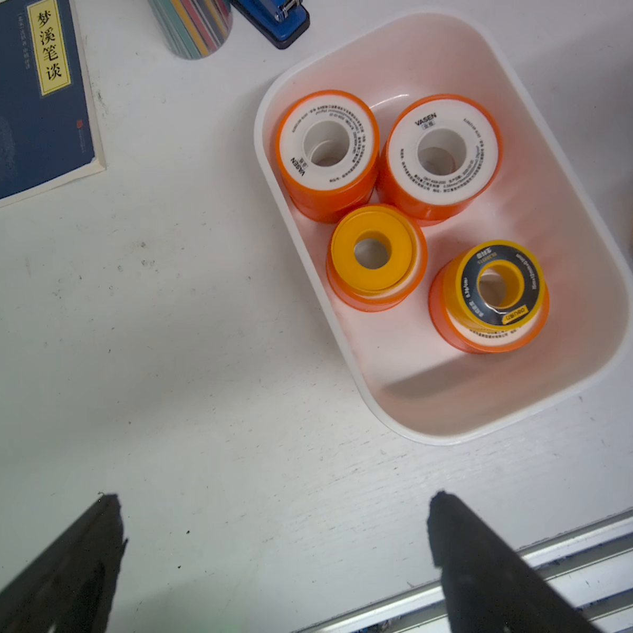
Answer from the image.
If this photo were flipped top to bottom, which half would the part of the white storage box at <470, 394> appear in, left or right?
Right
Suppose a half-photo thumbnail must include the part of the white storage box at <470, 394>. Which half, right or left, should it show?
Right
